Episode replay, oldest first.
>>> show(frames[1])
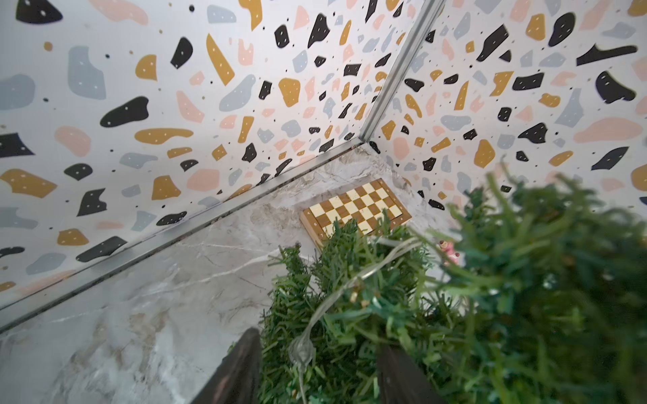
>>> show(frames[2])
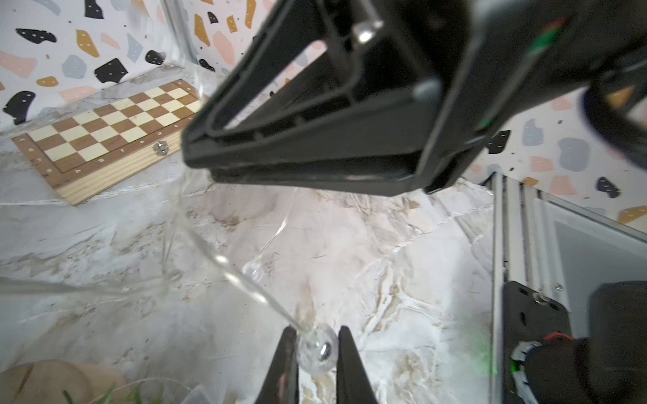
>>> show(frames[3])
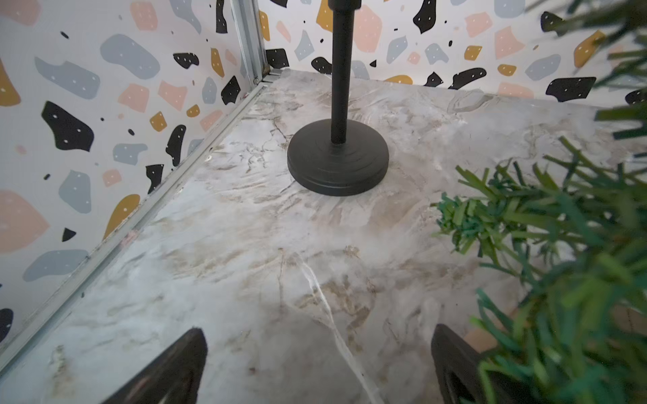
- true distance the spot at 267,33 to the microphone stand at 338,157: 30 cm.
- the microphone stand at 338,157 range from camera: 24 cm.
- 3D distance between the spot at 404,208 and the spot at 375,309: 10 cm.
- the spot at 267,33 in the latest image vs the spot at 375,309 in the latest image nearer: The spot at 375,309 in the latest image.
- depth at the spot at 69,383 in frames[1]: 27 cm.
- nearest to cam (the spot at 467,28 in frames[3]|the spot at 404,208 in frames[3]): The spot at 404,208 in frames[3].
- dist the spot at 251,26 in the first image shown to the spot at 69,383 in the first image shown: 46 cm.
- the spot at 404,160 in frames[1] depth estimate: 66 cm.
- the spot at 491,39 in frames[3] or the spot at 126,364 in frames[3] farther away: The spot at 491,39 in frames[3].
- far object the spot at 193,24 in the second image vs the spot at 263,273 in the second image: The spot at 193,24 in the second image.
